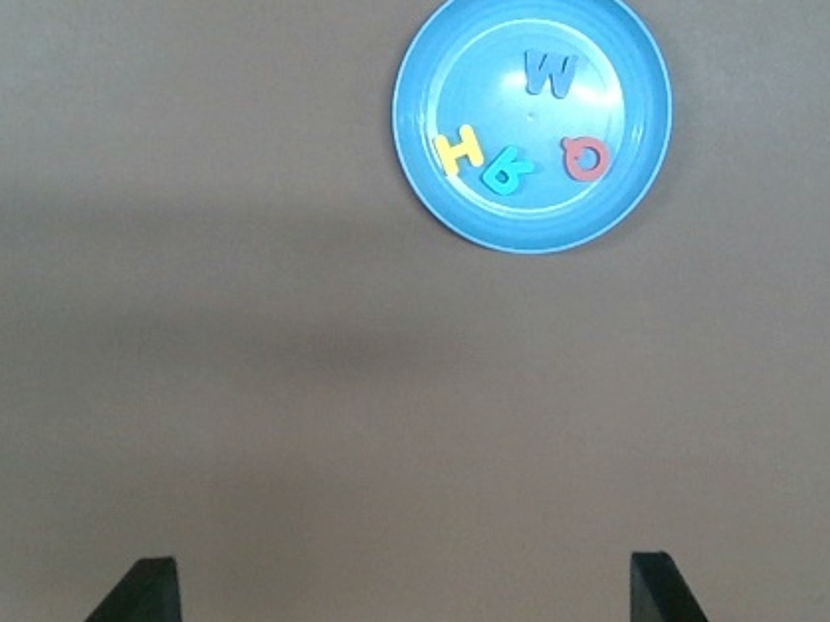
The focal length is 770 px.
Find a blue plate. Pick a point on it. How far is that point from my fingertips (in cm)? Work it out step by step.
Where the fingertips would meet: pixel (407, 565), depth ~ 16.4 cm
Blue plate: pixel (529, 103), depth ~ 56.2 cm
Ahead = object depth - fingertip depth = 56.2 - 16.4 = 39.8 cm
Right of the fingertips ~ 6.3 cm
Down from the fingertips ~ -19.3 cm
Distance = sqrt(ahead**2 + right**2 + down**2) = sqrt(39.8**2 + 6.3**2 + (-19.3)**2) = 44.7 cm
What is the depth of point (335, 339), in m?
0.611
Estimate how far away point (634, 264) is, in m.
0.586
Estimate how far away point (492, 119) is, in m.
0.566
